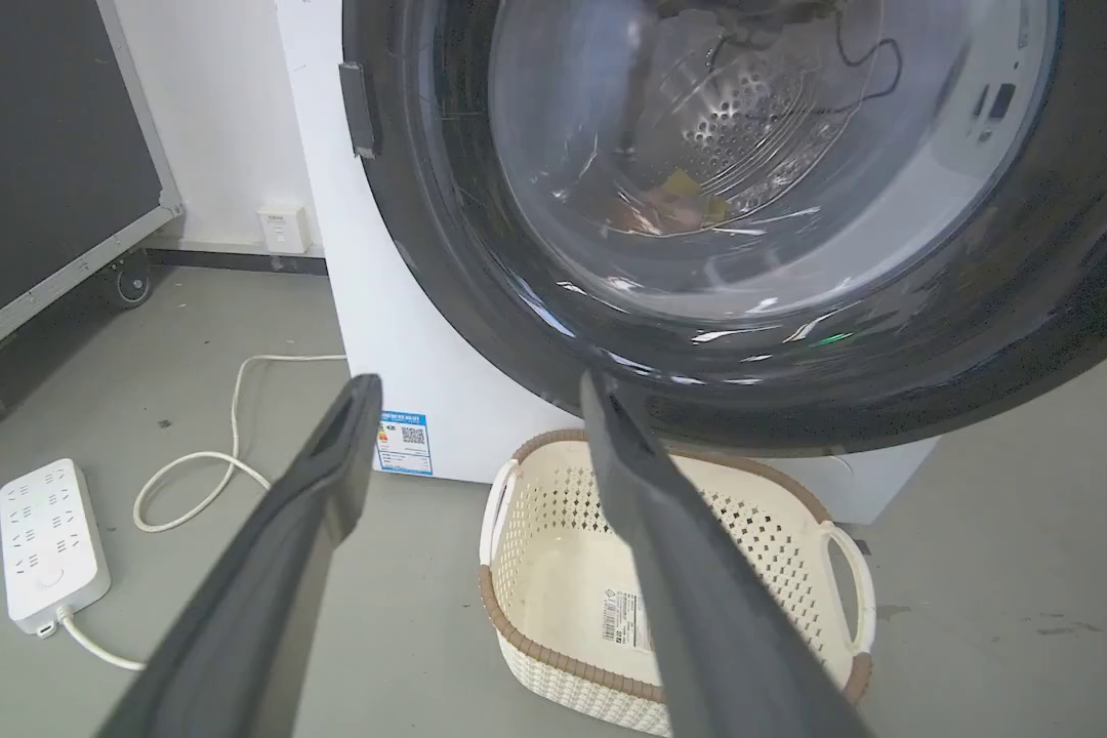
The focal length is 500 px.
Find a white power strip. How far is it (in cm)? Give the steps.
Pixel: (55, 572)
Edge pixels: (4, 561), (98, 537)
Apparent span = sqrt((98 - 4)**2 + (561 - 537)**2) = 97 px
Actual span ~ 11.2 cm
Distance from the camera = focal length * actual span / apparent span = 500 * 11.2 / 97 = 57.7 cm
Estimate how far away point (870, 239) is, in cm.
37.7
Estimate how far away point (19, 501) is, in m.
0.640
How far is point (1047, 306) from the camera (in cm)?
31.2
